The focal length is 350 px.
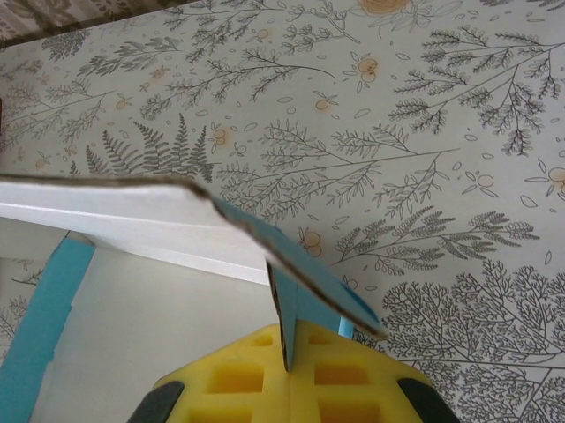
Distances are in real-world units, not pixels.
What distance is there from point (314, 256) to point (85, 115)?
0.807 feet

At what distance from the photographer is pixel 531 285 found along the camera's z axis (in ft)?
0.58

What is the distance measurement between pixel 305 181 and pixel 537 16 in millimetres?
186

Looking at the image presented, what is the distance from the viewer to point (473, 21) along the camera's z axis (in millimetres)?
234

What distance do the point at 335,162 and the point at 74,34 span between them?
31.2cm

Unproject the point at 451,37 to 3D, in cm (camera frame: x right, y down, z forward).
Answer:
(11.4, -12.0, 23.4)

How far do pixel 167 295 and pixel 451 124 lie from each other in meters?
0.21

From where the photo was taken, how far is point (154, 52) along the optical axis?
1.009 ft

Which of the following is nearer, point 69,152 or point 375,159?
point 375,159

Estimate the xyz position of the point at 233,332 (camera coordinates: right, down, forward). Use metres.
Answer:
(-0.032, 0.074, 0.210)

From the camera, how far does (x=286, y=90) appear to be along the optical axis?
10.10 inches

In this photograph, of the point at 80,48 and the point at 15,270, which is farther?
the point at 80,48

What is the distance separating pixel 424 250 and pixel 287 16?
0.21m

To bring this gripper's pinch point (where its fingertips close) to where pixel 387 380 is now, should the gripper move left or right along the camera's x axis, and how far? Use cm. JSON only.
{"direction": "right", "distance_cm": 1.8}

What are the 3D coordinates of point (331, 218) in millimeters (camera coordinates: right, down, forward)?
(29, 4, 217)

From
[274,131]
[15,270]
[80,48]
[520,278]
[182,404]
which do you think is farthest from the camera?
[80,48]

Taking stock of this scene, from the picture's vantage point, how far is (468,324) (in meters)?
0.18

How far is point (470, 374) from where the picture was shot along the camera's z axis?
0.566ft

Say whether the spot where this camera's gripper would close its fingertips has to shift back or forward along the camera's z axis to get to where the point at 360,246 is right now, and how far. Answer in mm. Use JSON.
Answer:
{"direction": "forward", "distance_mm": 114}

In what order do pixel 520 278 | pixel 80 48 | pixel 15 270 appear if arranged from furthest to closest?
pixel 80 48 > pixel 15 270 > pixel 520 278

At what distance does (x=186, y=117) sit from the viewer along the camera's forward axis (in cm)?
27.4

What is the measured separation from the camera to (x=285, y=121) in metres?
0.25

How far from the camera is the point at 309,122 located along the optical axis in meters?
0.24

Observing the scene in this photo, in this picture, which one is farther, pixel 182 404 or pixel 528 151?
pixel 528 151

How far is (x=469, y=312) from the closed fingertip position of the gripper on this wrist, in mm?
132

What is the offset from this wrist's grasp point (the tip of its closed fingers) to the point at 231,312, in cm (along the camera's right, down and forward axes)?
(-3.4, 2.7, 12.0)

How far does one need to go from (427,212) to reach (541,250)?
2.37 inches
